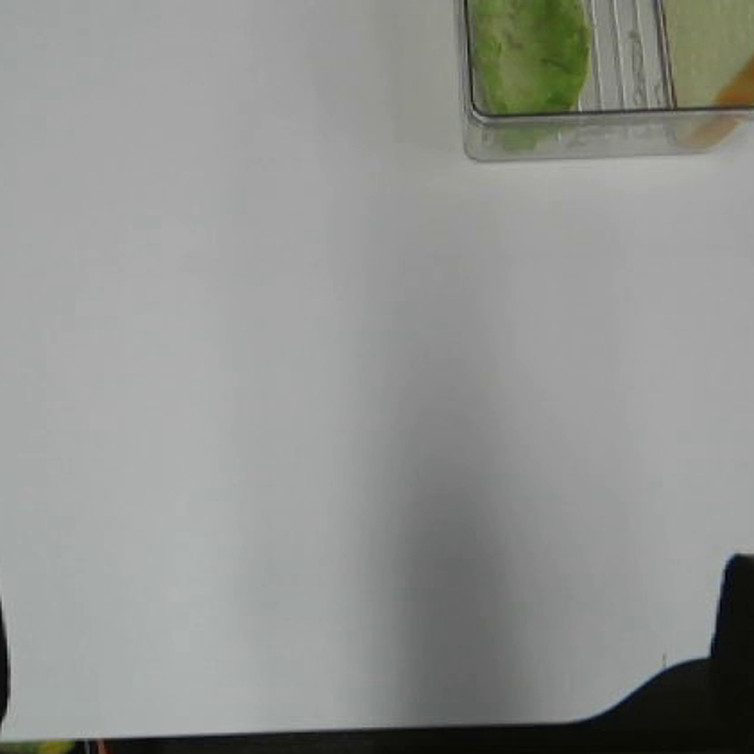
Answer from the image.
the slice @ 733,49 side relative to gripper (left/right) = right
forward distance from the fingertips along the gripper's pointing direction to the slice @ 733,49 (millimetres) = 291
